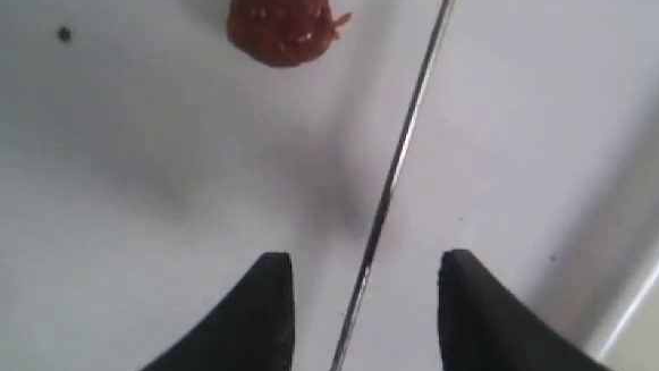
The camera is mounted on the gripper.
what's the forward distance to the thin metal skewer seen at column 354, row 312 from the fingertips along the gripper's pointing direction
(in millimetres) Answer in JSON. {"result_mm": 16}
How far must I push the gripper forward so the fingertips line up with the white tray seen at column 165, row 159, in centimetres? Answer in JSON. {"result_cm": 2.7}
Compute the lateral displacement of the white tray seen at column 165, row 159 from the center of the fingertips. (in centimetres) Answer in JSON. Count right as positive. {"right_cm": -4.9}
